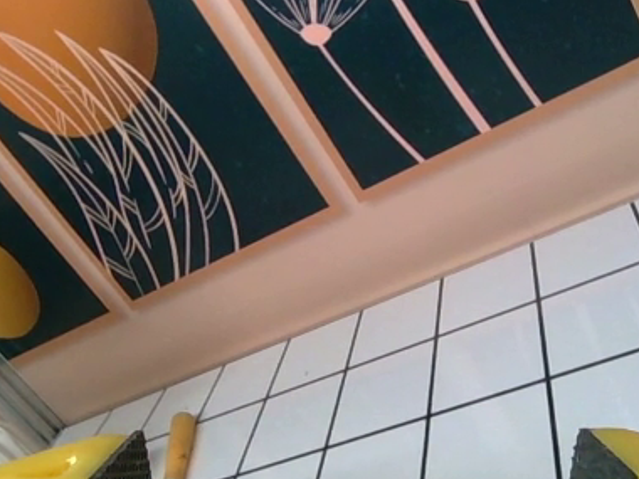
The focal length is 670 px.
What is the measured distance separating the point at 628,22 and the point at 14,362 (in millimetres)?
898

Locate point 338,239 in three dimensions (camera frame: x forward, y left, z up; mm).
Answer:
(744, -22, 0)

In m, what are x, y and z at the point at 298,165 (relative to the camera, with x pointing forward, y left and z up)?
(0.712, 0.022, 0.079)

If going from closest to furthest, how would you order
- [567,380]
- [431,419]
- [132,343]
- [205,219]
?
[567,380] → [431,419] → [205,219] → [132,343]

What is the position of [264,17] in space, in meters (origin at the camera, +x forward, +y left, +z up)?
(0.641, 0.053, 0.215)

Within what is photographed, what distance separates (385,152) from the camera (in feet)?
2.236

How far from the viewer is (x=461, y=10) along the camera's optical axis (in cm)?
59.7

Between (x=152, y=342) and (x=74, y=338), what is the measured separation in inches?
4.71

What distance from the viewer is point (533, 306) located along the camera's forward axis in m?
0.567

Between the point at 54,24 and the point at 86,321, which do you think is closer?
the point at 54,24

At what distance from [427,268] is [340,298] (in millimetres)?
113

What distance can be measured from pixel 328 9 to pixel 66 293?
515mm

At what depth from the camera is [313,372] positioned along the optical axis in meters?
0.688

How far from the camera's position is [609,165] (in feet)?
2.066

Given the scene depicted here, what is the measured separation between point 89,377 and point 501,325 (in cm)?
62.4

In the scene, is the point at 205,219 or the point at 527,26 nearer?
the point at 527,26

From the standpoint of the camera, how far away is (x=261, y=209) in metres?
0.750

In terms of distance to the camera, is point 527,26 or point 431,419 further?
point 527,26

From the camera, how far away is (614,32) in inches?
22.70

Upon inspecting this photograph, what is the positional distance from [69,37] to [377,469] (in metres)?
0.528

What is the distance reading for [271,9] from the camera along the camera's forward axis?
0.636 meters

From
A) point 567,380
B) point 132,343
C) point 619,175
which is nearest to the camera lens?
point 567,380

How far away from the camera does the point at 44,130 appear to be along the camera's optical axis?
0.762 meters
